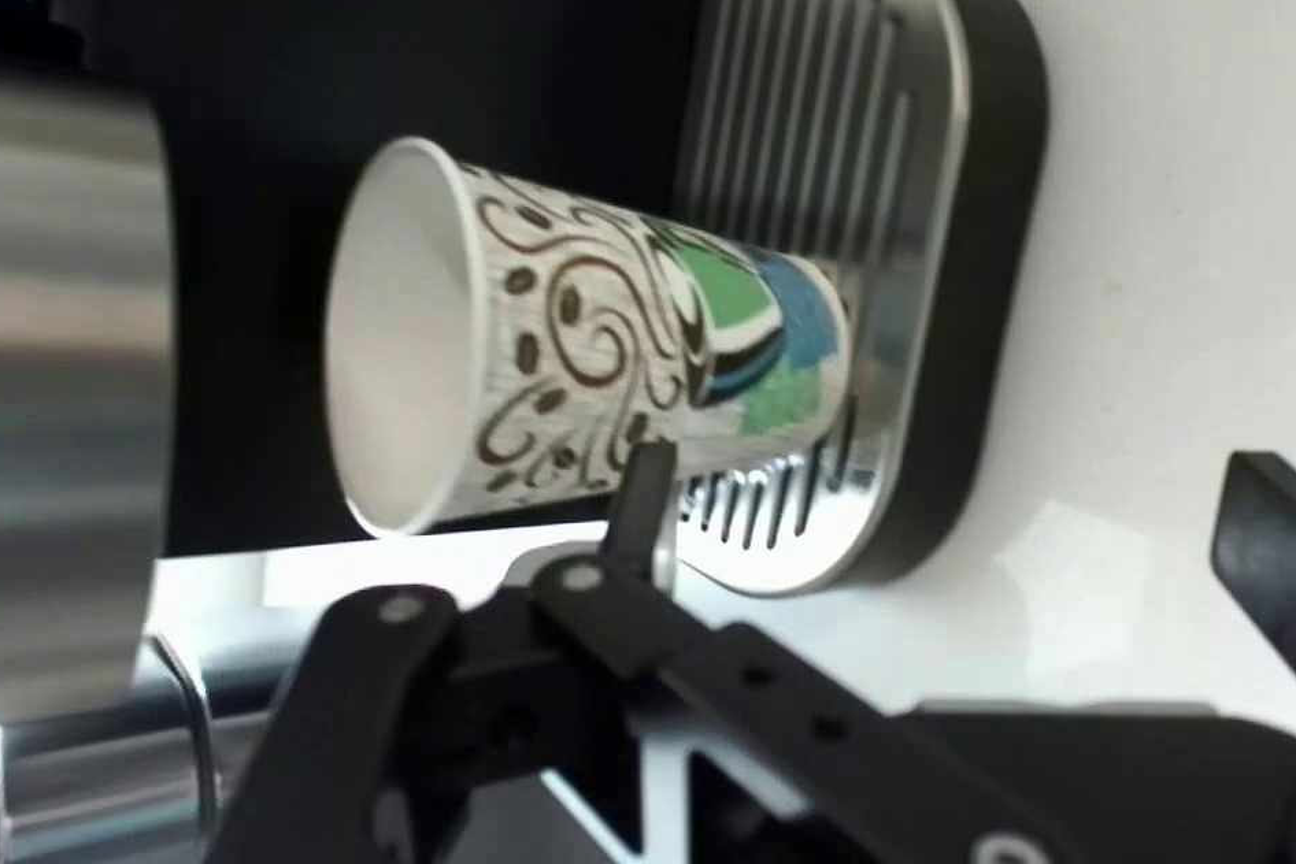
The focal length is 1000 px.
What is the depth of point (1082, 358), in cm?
26.2
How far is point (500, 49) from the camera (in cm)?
28.9
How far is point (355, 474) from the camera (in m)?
0.235
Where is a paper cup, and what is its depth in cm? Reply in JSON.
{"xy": [613, 337], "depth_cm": 21.2}
